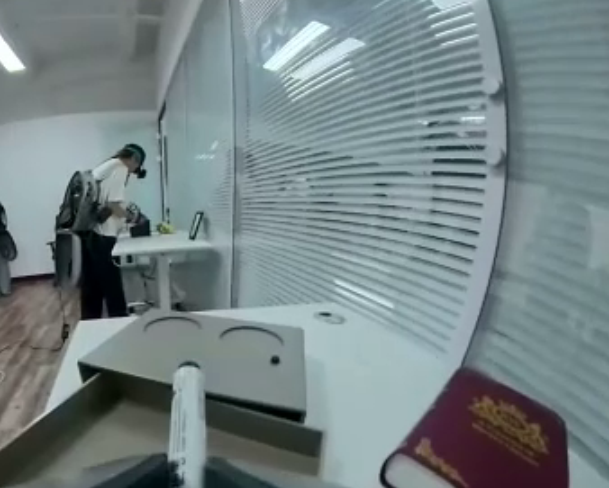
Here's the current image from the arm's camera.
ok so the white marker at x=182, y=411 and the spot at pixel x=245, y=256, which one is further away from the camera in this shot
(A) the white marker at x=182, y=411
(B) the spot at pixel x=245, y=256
(B)
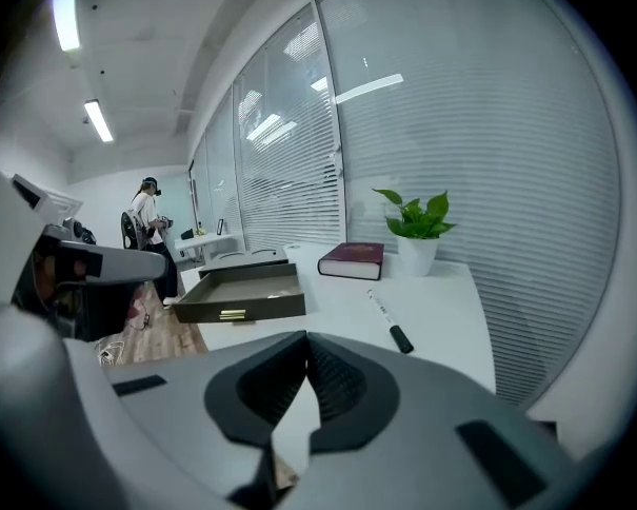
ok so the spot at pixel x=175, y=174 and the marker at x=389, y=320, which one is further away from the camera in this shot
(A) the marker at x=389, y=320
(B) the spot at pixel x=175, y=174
(B)
